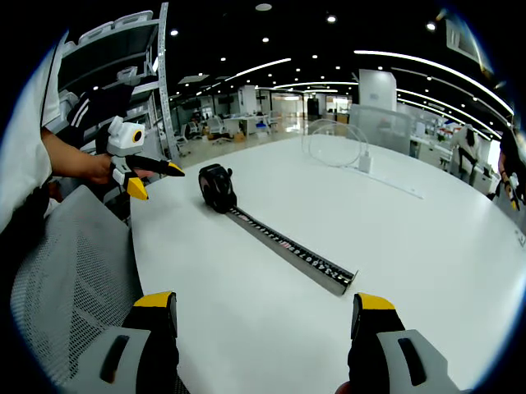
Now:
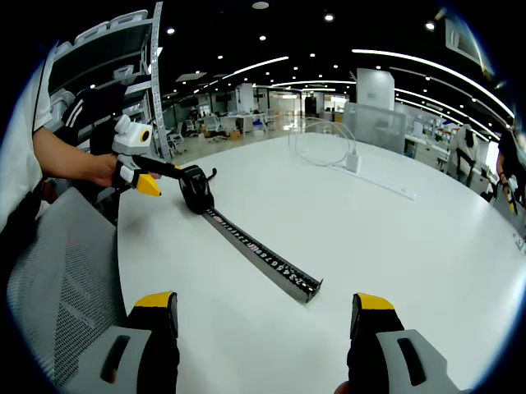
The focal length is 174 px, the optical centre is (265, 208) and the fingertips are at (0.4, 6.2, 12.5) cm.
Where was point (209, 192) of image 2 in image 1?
[232, 191]
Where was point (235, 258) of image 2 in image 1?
[264, 256]
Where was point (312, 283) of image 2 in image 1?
[347, 275]
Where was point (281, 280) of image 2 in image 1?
[316, 274]
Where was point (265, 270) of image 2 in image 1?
[300, 266]
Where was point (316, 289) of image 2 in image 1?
[351, 281]
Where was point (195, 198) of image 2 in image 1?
[218, 197]
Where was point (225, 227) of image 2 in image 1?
[253, 226]
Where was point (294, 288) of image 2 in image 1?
[330, 281]
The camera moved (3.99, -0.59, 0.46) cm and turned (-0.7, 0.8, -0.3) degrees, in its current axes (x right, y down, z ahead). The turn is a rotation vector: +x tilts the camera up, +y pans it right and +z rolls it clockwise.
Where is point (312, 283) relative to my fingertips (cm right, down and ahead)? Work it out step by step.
Match in image 1: (347, 275)
Lens distortion: too large to triangulate
Estimated depth ≈ 17.3 cm
Right of the camera ≈ 5.1 cm
Down from the camera ≈ 8.1 cm
Offset = (right, down, depth) − fingertips = (5.1, 8.1, 17.3) − (0.4, 6.2, 12.5) = (4.7, 1.9, 4.8) cm
Between the fingers? no
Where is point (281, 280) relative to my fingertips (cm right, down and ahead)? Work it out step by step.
Match in image 1: (316, 274)
Lens distortion: too large to triangulate
Estimated depth ≈ 18.8 cm
Right of the camera ≈ 1.9 cm
Down from the camera ≈ 8.2 cm
Offset = (right, down, depth) − fingertips = (1.9, 8.2, 18.8) − (0.4, 6.2, 12.5) = (1.5, 2.0, 6.3) cm
Between the fingers? no
